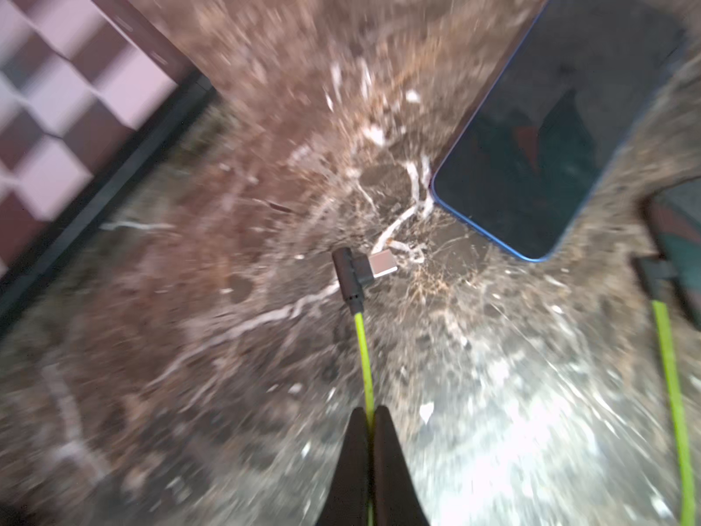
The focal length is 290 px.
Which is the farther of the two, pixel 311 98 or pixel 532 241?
pixel 311 98

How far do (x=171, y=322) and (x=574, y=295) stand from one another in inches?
8.71

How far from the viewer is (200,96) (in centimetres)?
17.6

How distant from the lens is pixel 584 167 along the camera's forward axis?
142 millimetres

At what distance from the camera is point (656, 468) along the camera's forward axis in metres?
0.130

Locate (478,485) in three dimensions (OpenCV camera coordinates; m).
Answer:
(0.063, 0.102, 0.143)

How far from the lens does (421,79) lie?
17.0cm

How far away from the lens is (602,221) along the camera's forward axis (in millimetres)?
145

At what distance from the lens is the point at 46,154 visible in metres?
0.171

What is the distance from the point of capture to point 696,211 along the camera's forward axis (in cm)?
13.2

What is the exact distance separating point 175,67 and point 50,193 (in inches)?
3.60

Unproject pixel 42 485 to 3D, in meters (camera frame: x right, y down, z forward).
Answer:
(-0.172, 0.117, 0.182)

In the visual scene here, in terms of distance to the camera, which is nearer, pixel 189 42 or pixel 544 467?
pixel 544 467

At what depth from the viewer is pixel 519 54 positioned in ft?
0.506

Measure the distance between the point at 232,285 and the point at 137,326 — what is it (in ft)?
0.200

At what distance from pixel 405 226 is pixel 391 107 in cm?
6.8
